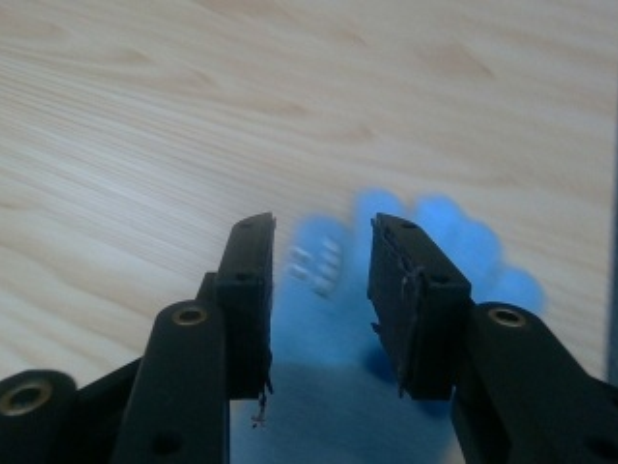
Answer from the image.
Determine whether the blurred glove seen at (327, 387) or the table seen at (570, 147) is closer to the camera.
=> The blurred glove is nearer the lens.
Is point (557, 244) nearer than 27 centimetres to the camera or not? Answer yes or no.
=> Yes
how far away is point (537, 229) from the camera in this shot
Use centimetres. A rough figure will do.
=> Point (537, 229) sits about 18 centimetres away.
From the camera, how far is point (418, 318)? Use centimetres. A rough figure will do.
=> Point (418, 318) sits about 8 centimetres away.
